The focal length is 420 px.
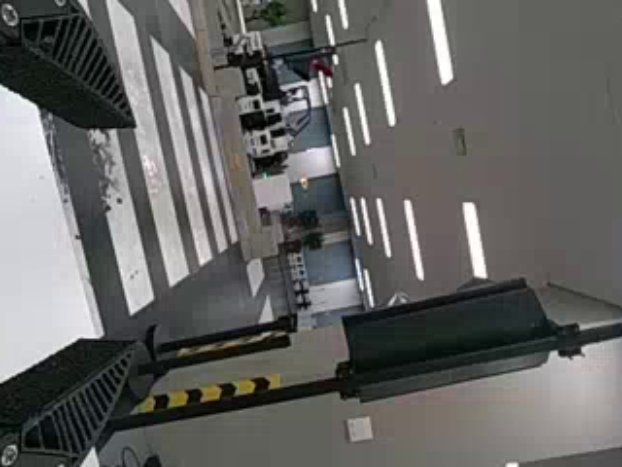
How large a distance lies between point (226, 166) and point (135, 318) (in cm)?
451.2

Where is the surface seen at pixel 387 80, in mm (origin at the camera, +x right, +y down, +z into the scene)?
(1117, -2253, 6287)

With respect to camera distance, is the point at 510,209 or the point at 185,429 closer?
the point at 185,429

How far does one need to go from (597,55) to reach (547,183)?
858 millimetres

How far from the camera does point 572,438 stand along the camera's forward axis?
2325 mm

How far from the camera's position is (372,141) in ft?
27.169

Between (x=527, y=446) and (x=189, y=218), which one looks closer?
(x=527, y=446)

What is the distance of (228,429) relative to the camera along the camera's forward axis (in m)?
2.320

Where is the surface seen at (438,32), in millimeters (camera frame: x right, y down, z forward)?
(1186, -1893, 4020)

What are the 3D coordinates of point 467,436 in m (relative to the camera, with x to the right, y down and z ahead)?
(0.833, 1.090, 2.311)

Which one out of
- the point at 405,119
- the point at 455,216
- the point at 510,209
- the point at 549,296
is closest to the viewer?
the point at 549,296

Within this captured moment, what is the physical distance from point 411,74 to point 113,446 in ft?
16.036

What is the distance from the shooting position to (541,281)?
3.147 m

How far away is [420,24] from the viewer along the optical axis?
454.1 cm

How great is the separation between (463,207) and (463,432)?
251.4cm

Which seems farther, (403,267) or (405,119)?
(403,267)

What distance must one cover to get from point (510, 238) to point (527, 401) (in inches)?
60.75

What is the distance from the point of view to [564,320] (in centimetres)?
238.3

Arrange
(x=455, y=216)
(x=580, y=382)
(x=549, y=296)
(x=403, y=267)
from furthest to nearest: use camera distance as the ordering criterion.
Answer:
(x=403, y=267) > (x=455, y=216) > (x=549, y=296) > (x=580, y=382)

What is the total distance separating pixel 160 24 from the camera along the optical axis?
4245mm

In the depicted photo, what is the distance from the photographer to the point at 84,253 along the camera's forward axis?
2.024 m

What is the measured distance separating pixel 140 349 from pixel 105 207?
83.6 centimetres

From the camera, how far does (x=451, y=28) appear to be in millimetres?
3788
